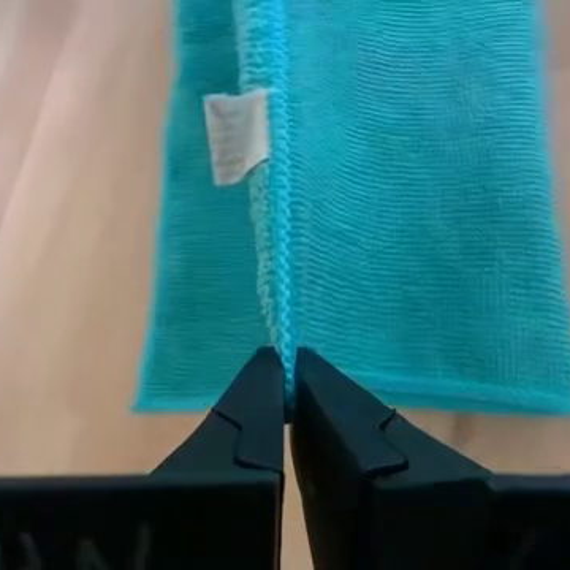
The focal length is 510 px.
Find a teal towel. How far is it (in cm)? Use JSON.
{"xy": [374, 255], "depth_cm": 17.2}
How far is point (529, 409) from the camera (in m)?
0.149
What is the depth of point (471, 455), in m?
0.153
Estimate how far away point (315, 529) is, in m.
0.082
